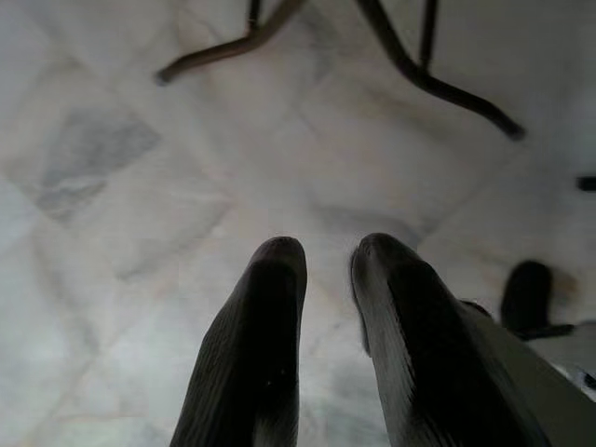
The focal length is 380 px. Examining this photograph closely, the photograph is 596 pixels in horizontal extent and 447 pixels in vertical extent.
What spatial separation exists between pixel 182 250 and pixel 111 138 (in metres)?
0.273

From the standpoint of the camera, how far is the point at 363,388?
0.643 meters

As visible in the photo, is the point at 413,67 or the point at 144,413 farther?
the point at 144,413

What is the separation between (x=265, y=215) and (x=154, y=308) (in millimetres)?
258

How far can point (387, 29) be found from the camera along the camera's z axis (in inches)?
16.67

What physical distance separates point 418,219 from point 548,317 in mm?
264

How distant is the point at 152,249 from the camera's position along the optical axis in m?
0.672

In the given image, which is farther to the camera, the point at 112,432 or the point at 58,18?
the point at 58,18

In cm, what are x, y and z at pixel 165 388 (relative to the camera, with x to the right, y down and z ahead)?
(-23.9, 29.1, 66.3)

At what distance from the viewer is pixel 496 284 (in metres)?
0.641

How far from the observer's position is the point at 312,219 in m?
0.657

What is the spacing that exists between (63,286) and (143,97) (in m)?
0.389

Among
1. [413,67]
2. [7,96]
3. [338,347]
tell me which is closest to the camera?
[413,67]

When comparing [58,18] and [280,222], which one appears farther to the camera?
[58,18]

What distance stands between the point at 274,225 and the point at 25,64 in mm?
660

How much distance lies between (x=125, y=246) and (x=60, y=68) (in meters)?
0.436

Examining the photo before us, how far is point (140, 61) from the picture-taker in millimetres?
774

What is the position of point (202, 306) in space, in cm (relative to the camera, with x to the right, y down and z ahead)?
(-17.3, 14.6, 66.4)

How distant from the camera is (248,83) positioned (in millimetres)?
707

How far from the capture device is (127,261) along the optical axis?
2.214ft

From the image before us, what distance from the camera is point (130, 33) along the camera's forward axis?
790 mm

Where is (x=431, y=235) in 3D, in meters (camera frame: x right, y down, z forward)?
(0.227, 0.020, 0.660)

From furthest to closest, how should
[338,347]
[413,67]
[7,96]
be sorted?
1. [7,96]
2. [338,347]
3. [413,67]
